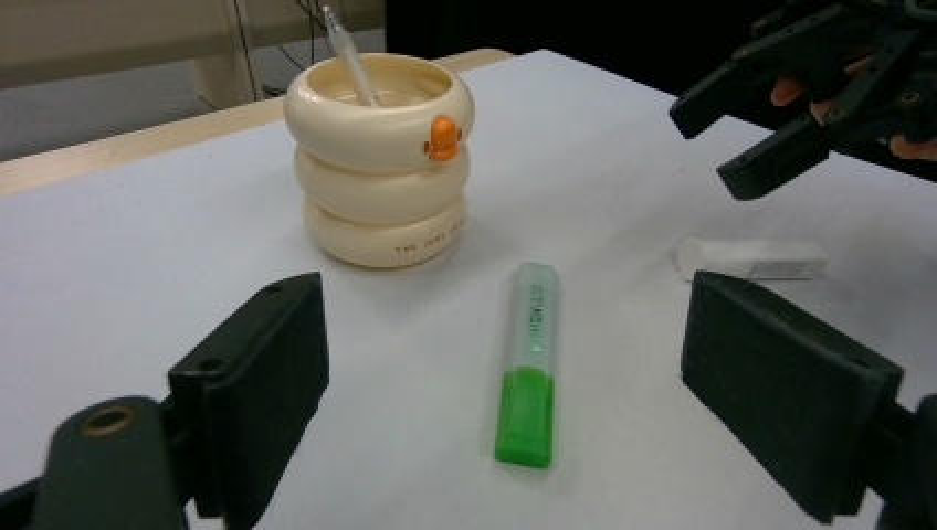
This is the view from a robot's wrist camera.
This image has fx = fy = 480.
The breadth of the cup @ (381, 166) is about 10 cm.
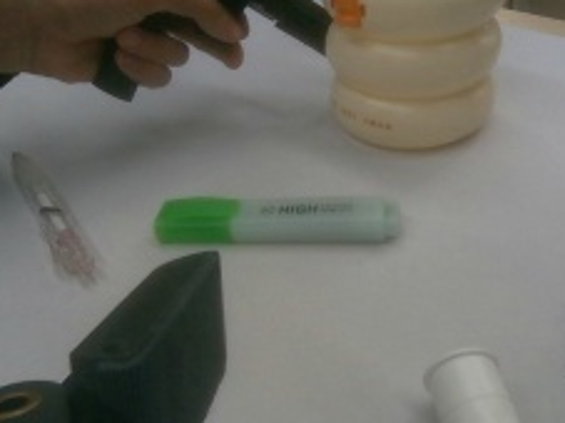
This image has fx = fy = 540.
The breadth of the green cap @ (195, 217) is about 2 cm.
